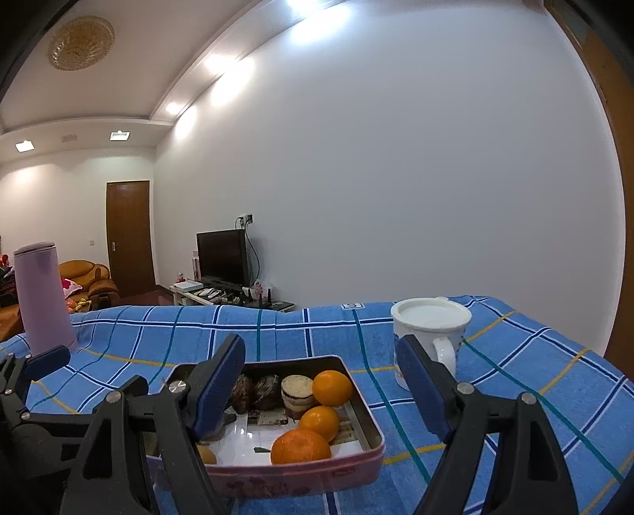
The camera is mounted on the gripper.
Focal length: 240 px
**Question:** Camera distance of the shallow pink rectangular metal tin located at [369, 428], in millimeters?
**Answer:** Roughly 177mm.

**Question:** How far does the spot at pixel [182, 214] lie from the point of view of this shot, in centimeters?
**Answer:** Depth: 273.6cm.

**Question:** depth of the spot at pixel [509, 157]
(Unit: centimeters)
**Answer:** Its depth is about 75.6cm.

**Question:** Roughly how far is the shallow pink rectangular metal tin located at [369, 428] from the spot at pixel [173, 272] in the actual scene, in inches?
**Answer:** Roughly 148.3in in a straight line.

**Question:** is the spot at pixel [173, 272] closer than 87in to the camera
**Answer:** No

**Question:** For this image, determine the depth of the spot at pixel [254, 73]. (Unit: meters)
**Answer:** Approximately 1.634m.

